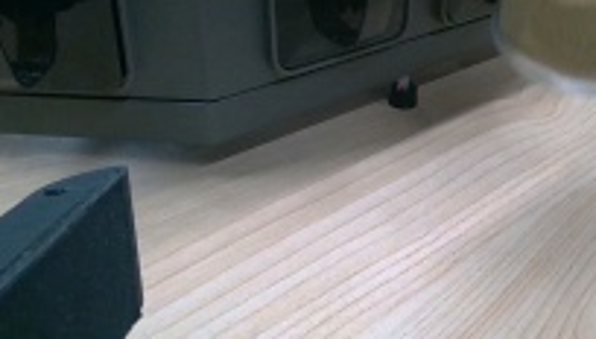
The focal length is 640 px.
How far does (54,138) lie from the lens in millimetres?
334

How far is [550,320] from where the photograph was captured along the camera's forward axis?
0.228m

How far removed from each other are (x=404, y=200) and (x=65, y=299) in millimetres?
225

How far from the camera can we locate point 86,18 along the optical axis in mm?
263

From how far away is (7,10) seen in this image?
24.7 cm

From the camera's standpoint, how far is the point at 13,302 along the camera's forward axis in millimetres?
71

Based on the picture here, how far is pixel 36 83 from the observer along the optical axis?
27.4 centimetres

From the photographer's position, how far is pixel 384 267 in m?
0.253

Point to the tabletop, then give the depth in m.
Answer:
(357, 284), 0.244 m

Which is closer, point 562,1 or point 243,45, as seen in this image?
point 562,1

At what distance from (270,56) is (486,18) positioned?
161 millimetres

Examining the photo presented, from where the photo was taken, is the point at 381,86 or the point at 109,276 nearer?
the point at 109,276

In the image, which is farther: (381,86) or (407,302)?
(381,86)

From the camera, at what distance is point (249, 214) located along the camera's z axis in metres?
0.282

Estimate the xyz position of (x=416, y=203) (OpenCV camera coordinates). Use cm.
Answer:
(5.5, 1.6, 29.1)

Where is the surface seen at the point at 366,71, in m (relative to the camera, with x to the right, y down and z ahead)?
(0.037, -0.052, 0.336)

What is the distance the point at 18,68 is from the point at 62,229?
0.203 m
